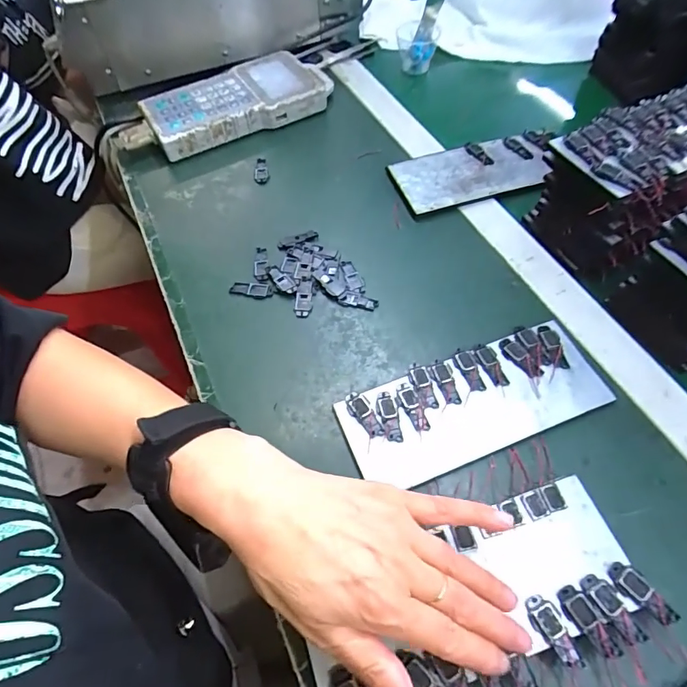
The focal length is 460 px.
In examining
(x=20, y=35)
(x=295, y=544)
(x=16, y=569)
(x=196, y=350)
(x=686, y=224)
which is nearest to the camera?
(x=16, y=569)

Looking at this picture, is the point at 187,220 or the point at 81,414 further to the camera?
the point at 187,220

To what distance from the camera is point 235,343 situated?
394mm

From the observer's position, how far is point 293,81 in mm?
553

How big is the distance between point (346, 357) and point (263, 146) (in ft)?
0.986

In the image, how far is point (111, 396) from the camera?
292 millimetres

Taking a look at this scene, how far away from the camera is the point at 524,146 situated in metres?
0.506

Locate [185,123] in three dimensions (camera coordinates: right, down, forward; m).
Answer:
(-0.175, -0.243, 0.507)

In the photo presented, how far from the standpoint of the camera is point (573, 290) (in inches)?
16.20

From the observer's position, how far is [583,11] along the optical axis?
619mm

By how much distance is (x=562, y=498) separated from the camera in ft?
0.999

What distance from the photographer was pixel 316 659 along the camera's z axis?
0.268 metres

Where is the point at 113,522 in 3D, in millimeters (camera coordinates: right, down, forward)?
(-198, 155, 396)

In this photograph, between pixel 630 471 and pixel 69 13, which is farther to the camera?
pixel 69 13

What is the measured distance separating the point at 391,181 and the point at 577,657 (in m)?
0.429

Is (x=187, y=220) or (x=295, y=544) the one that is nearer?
(x=295, y=544)

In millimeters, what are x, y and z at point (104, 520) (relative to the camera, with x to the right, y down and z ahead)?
(-206, 152, 395)

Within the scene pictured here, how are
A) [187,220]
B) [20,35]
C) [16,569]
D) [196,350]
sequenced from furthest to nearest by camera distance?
[20,35] > [187,220] > [196,350] > [16,569]

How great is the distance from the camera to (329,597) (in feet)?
0.731

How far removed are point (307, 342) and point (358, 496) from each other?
0.166 meters

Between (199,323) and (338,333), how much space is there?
12.3 centimetres

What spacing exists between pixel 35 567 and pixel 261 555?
0.099 meters

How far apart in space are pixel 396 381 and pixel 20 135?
576mm
